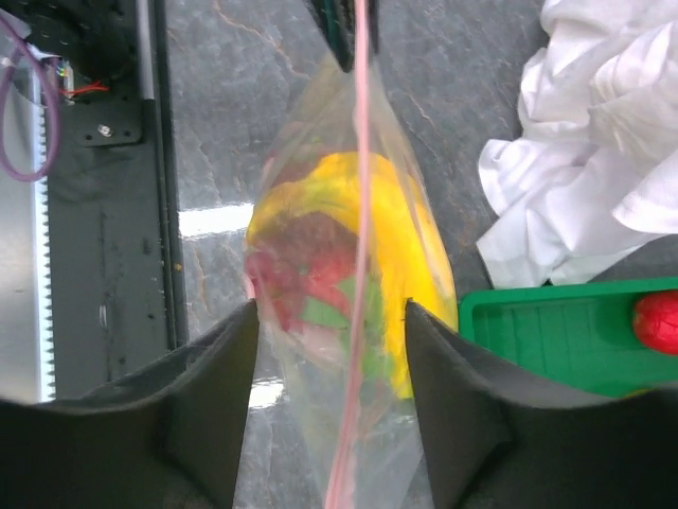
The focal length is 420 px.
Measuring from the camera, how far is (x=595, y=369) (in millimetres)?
433

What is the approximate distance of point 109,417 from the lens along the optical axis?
5.1 cm

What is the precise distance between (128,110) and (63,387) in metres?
0.292

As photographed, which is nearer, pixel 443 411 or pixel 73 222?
pixel 443 411

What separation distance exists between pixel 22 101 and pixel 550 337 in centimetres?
62.0

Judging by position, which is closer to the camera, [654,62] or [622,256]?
[654,62]

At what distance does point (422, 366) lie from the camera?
0.120 m

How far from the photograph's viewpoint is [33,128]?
0.441 metres

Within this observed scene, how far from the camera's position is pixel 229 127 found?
452 millimetres

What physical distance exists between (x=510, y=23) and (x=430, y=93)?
0.436 feet

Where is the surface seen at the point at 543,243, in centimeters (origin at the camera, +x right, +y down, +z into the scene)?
(21.1, -1.2, 42.1)

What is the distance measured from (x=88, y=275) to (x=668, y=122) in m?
0.492

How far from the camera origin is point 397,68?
1.536 feet

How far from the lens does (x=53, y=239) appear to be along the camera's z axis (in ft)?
1.399

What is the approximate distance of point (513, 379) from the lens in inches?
3.16

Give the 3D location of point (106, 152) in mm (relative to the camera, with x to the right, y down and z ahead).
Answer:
(-247, -111, 440)

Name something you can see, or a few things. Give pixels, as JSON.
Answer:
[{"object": "zipper", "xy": [363, 205]}]

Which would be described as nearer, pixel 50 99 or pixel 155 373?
pixel 155 373
